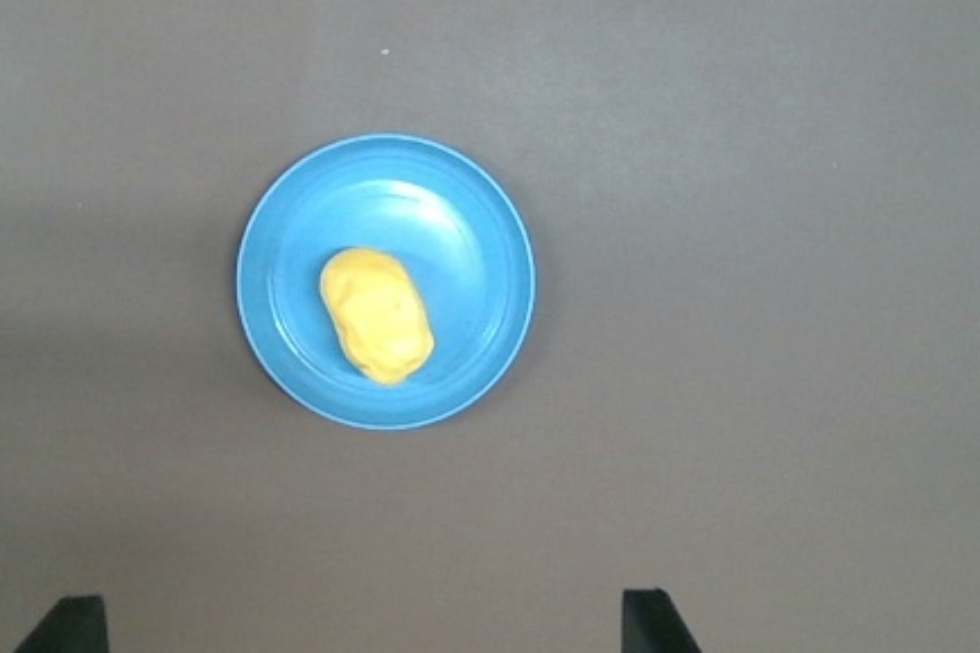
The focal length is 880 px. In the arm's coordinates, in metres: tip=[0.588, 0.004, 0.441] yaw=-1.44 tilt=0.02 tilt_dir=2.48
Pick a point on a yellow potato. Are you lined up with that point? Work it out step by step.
Yellow potato: pixel (369, 294)
Going straight down, the gripper lands at: (408, 302)
Offset right in the picture ≈ -0.025 m
Offset up in the picture ≈ 0.005 m
Picture right, in the arm's axes = (cos(yaw), sin(yaw)) = (cos(-1.44), sin(-1.44)) = (0.130, -0.991)
Picture up, in the arm's axes = (-sin(yaw), cos(yaw)) = (0.991, 0.130)
Move = offset right × picture right + offset up × picture up = -0.025 × (0.130, -0.991) + 0.005 × (0.991, 0.130) = (0.002, 0.025) m
Goal = tip + move = (0.588, 0.004) + (0.002, 0.025) = (0.590, 0.029) m
Length of the move = √(0.002² + 0.025²) = 0.025 m
Lined up (within 0.02 m)? 0.025 ≥ 0.02, so no
